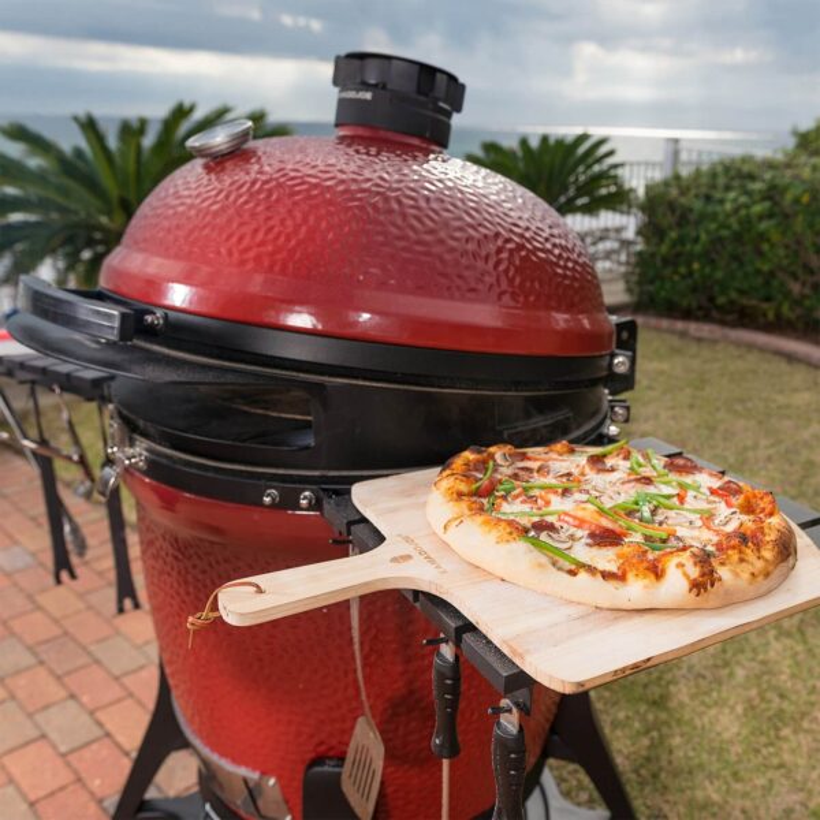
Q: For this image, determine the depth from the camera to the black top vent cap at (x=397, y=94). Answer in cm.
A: Approximately 127.2 centimetres.
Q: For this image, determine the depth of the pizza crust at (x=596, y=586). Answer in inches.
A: Approximately 38.2 inches.
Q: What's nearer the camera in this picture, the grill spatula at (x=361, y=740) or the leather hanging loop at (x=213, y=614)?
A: The leather hanging loop.
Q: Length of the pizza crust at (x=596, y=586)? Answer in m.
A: Approximately 0.284 metres.
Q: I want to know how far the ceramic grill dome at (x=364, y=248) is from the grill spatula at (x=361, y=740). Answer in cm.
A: Approximately 49.2 centimetres.
